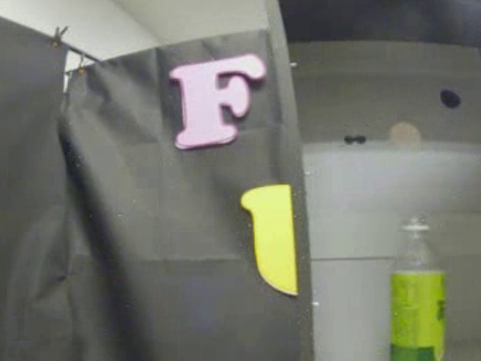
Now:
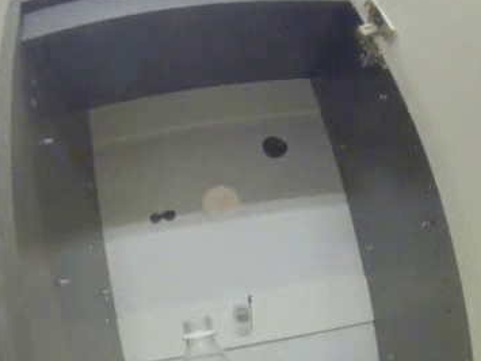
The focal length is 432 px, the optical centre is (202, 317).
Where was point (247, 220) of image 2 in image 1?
[426, 154]
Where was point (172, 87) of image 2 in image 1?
[367, 34]
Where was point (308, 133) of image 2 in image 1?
[477, 92]
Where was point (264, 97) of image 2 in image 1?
[443, 57]
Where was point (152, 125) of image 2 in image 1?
[349, 63]
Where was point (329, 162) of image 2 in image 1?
out of view
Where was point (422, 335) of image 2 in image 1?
out of view
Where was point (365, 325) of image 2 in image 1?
out of view
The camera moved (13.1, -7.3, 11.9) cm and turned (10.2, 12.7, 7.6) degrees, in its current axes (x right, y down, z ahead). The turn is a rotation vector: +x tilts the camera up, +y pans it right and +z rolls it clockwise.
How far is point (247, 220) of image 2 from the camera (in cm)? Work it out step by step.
Match in image 1: (426, 154)
Lens distortion: too large to triangulate
Depth by eye ≈ 63.2 cm
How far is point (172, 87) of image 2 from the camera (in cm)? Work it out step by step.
Match in image 1: (367, 34)
Lens distortion: too large to triangulate
Depth by eye ≈ 61.2 cm
